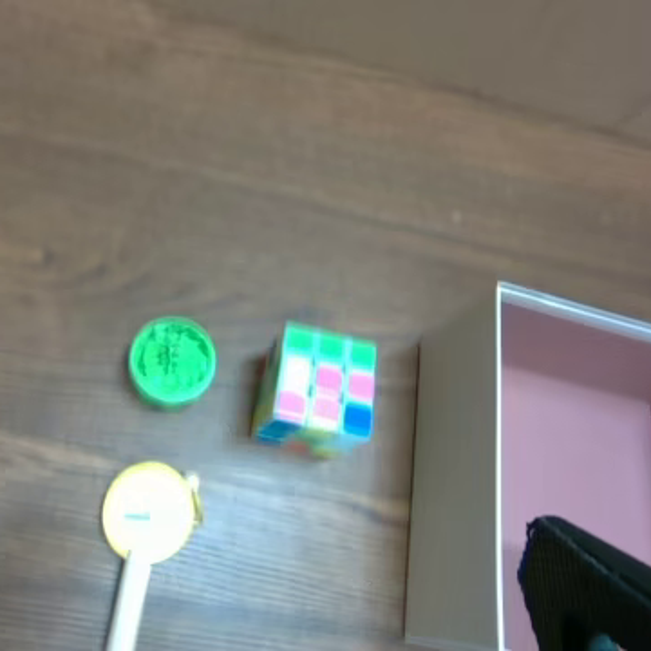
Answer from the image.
Lining my fingers up with the colour puzzle cube takes a sideways move of 42 mm right.
The lateral offset of the green round disc from the gripper fingertips is 41 mm left.
The gap between the jaw tips and the box located at (x=604, y=422) is about 422 mm.
Looking down the gripper's axis, the fingertips are behind the colour puzzle cube by 201 mm.
